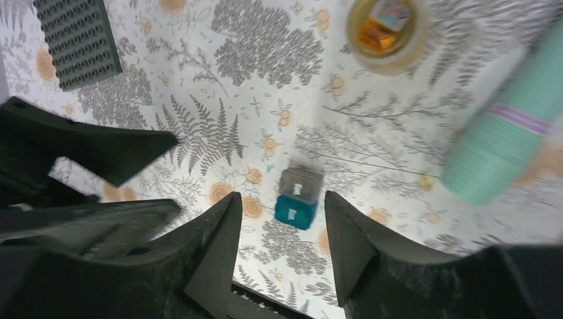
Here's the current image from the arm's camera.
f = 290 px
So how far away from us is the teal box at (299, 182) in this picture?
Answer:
28.0 cm
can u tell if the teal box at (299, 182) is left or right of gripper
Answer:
right
